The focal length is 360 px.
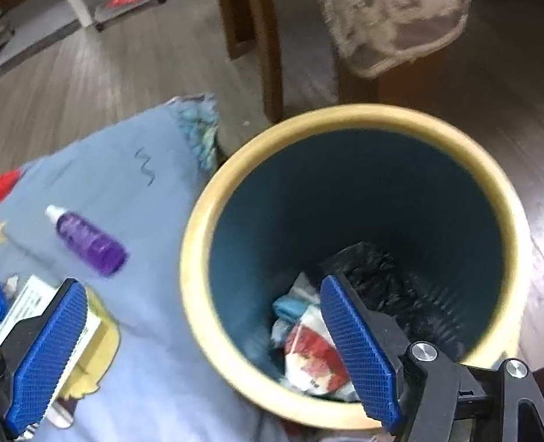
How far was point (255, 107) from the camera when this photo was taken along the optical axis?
0.760 meters

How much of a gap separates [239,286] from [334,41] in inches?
10.33

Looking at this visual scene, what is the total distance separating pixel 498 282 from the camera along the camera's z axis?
0.726 ft

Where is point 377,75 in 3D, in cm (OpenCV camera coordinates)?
(10.5, -13.3, 31.1)

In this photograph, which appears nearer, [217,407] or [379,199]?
[217,407]

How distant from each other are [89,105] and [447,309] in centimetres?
102.9

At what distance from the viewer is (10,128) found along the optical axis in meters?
0.990

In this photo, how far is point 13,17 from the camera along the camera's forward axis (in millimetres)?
2300

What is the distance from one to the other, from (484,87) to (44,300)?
87.3cm

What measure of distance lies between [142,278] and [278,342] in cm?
20.6

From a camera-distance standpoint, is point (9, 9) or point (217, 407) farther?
point (9, 9)

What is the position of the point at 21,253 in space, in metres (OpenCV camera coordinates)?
(-0.279, 0.043, 0.332)

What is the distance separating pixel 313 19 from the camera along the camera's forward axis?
0.943 metres

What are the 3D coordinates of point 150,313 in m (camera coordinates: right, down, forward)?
(-0.092, 0.074, 0.264)

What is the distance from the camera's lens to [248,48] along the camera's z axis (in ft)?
2.954

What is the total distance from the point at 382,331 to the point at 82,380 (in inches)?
10.09

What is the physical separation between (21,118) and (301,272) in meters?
1.135

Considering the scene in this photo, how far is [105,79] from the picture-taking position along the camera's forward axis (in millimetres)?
997

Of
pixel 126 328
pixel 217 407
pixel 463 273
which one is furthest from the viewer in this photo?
pixel 463 273

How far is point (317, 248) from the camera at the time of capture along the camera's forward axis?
1.449ft

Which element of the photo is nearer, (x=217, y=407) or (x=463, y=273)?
(x=217, y=407)

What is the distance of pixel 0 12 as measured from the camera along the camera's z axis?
1.737 meters

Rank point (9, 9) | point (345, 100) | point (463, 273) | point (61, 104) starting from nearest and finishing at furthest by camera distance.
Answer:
point (463, 273) → point (345, 100) → point (61, 104) → point (9, 9)
